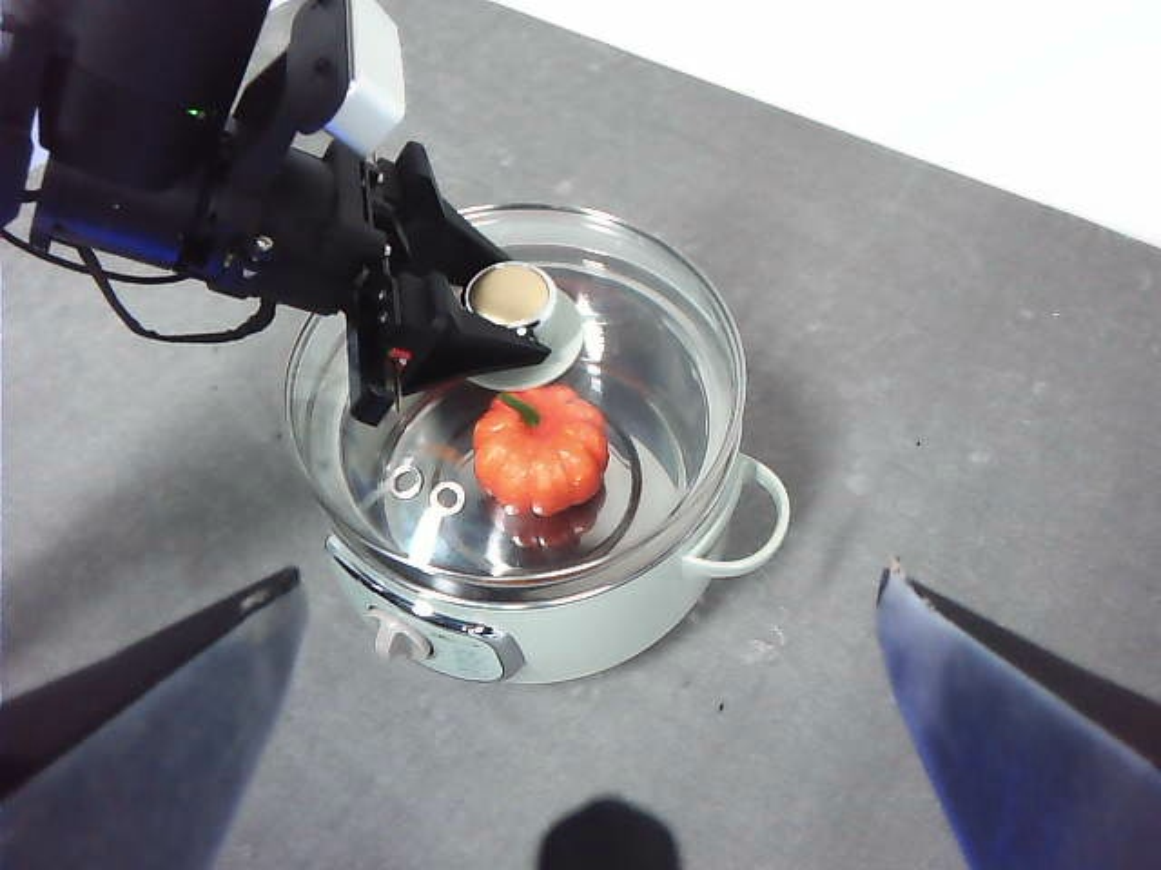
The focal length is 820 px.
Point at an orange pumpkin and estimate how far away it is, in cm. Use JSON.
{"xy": [539, 448], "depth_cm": 45.8}
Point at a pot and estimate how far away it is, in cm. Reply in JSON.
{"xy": [546, 626], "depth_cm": 39.4}
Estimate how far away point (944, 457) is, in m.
0.57
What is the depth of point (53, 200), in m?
0.28
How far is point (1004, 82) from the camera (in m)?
0.65
